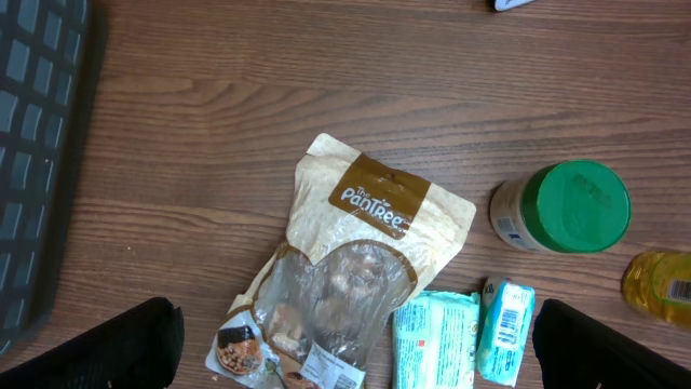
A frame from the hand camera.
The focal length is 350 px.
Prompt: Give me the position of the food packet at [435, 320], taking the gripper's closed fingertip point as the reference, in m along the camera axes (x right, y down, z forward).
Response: (0.074, 0.069, 0.193)

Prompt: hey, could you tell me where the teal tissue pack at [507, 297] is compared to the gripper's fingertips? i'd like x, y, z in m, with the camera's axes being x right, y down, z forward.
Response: (0.125, 0.045, 0.173)

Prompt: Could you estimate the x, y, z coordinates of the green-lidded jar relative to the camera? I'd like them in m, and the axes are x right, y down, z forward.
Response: (0.147, 0.010, 0.241)

